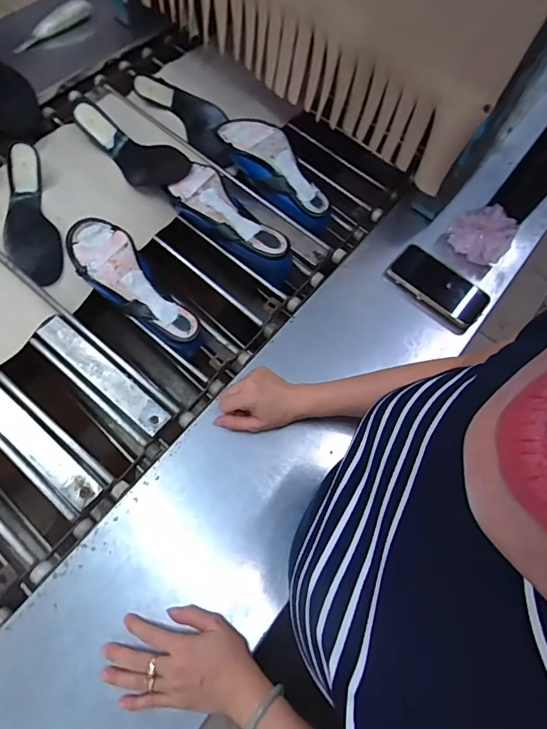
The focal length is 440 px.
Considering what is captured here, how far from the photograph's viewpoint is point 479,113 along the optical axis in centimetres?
62.0

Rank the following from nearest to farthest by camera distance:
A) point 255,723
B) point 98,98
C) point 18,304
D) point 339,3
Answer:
point 255,723, point 339,3, point 18,304, point 98,98

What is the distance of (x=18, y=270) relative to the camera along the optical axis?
0.719 metres

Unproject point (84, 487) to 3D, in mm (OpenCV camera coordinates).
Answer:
(-256, 168, 594)

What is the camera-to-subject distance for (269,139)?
0.769 metres

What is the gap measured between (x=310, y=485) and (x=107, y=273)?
1.386ft

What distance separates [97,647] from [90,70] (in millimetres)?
1022

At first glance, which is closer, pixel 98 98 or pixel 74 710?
pixel 74 710

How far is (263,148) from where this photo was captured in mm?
769

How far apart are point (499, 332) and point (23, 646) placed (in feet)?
5.708

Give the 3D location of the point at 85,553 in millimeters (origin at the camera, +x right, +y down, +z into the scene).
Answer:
(-227, 229, 530)

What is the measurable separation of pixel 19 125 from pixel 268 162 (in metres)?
0.492

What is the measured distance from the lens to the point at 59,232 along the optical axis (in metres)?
0.757

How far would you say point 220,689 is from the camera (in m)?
0.459

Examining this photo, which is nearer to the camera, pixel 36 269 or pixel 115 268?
pixel 115 268

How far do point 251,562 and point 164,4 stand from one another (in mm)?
949

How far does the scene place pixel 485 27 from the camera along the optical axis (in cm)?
56.1

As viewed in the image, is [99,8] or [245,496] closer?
[245,496]

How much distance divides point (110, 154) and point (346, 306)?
528mm

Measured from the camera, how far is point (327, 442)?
615 mm

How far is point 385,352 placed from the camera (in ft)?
2.271

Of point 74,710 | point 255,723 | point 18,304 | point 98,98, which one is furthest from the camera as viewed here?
point 98,98

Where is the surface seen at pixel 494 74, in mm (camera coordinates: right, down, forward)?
(331, -433, 653)
